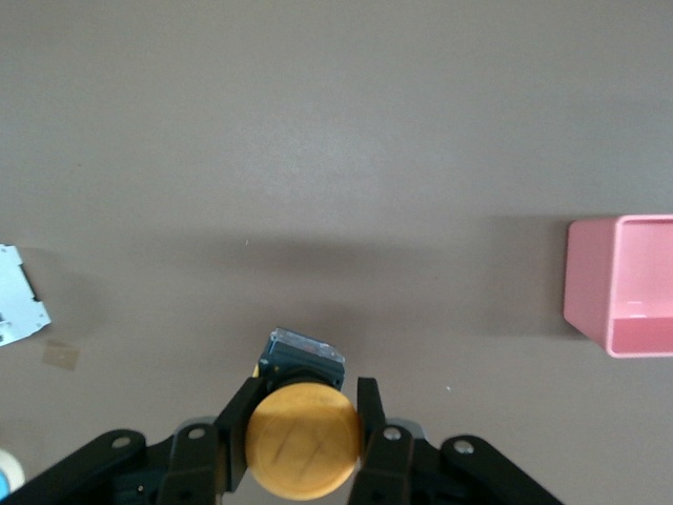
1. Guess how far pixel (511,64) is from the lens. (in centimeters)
34.4
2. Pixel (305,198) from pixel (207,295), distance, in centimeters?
12.1
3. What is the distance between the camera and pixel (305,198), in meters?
0.351
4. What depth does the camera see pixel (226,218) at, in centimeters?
35.0
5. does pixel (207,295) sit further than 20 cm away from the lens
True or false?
true
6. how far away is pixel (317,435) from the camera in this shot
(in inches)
5.0
